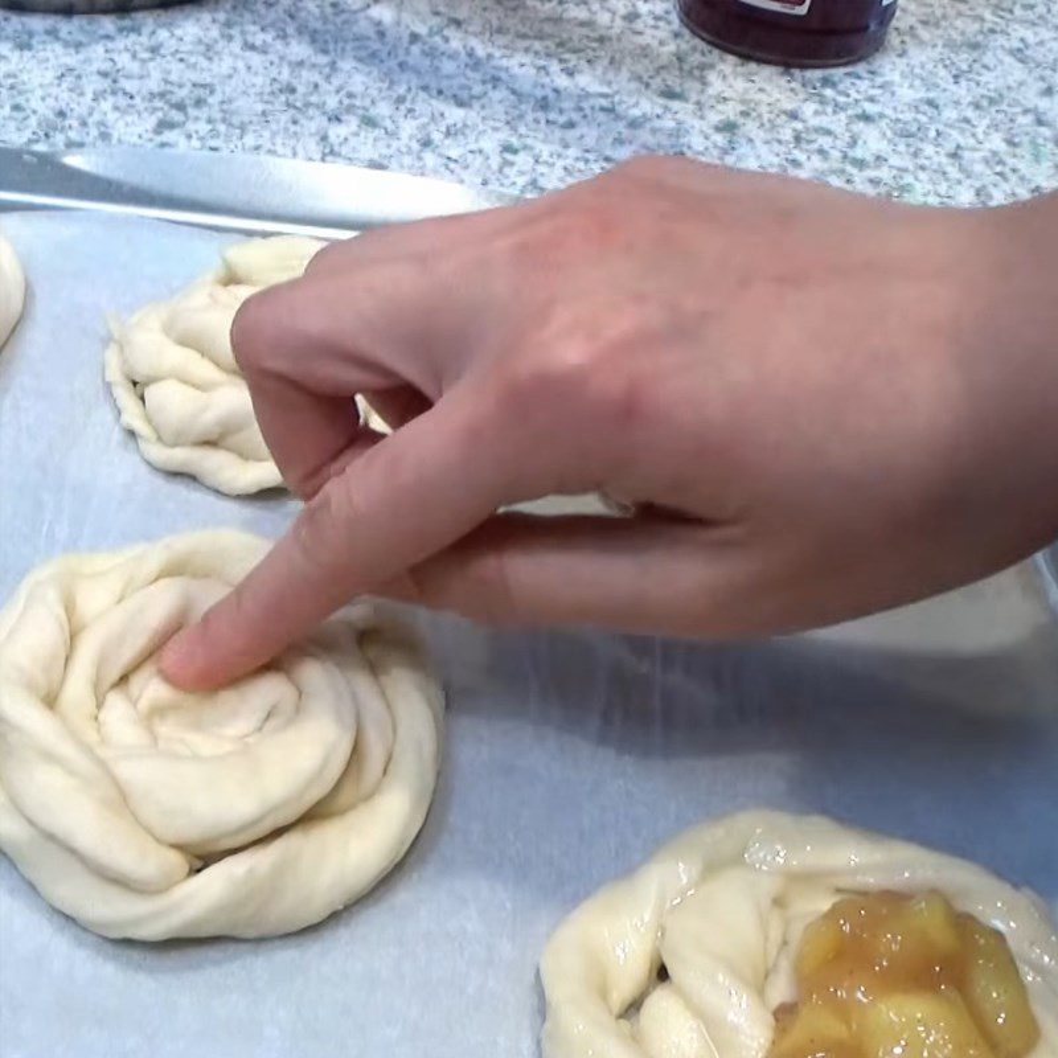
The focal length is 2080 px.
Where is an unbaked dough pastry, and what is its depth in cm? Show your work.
Location: (204, 373)
Edges: (177, 471), (236, 244)
Apparent span = sqrt((236 - 177)**2 + (471 - 244)**2) = 235 px
True span ~ 7.0 cm
Depth = focal length * true span / apparent span = 2080 * 7.0 / 235 = 62.0 cm
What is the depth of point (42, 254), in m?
0.66
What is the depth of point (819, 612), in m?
0.47
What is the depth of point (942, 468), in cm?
43.6
